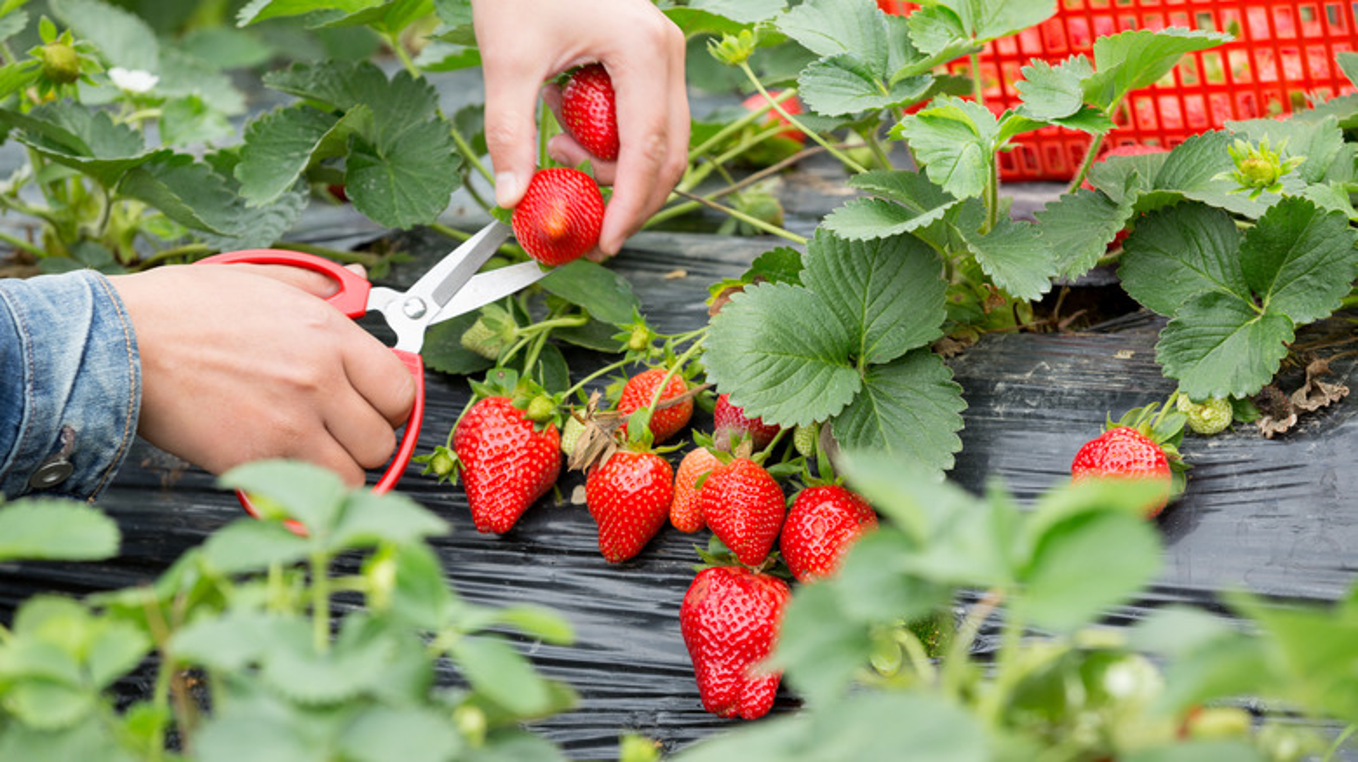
<question>From the image, estimate how long the ripe red strawberry at (733, 637) really is. Roughly is fine. Spell it out.</question>
<answer>Six centimetres.</answer>
<question>Could you tell me how long the scissors at (408, 308) is in the real world? Roughly is fine. Spell it out.</question>
<answer>Seventeen centimetres.</answer>
<question>How wide should I open the fingers to get around the red scissor handle at (352, 308)? Roughly is fine. Spell it out.</question>
<answer>Ten centimetres.</answer>
<question>In this image, is the serrated leaf at (782, 355) narrower than 15 centimetres? True or false?</question>
<answer>True.</answer>
<question>For my depth test, please say which of the scissors at (408, 308) and the ripe red strawberry at (733, 637) is the farther object.</question>
<answer>The scissors.</answer>
